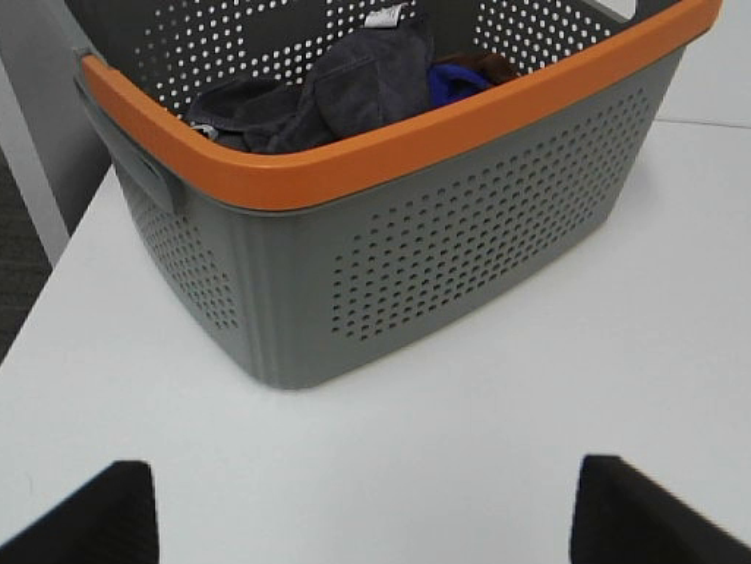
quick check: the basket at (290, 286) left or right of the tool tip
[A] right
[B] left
[B]
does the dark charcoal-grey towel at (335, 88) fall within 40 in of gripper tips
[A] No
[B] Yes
[B]
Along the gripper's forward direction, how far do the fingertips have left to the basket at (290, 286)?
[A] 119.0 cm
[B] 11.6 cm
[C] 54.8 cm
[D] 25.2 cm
[D]
